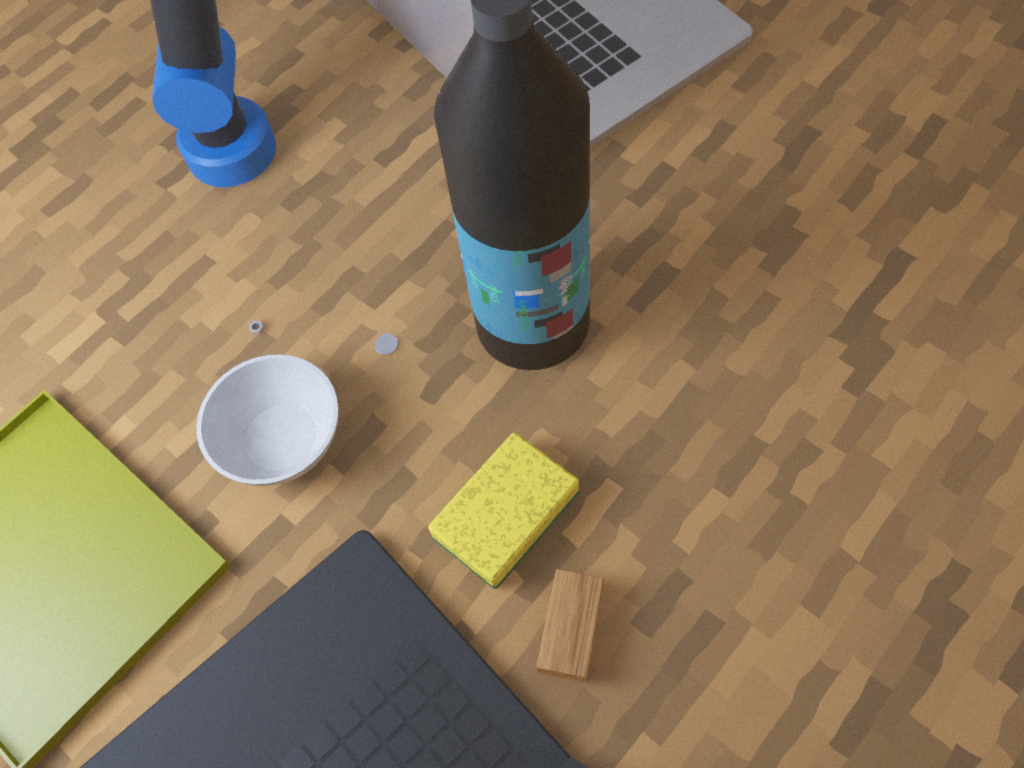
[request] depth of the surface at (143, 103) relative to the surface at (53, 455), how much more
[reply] 161 mm
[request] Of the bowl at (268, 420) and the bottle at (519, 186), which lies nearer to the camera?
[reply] The bottle
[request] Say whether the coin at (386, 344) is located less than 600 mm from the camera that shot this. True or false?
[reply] False
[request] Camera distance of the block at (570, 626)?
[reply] 636 mm
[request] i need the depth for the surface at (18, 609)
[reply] 682 mm
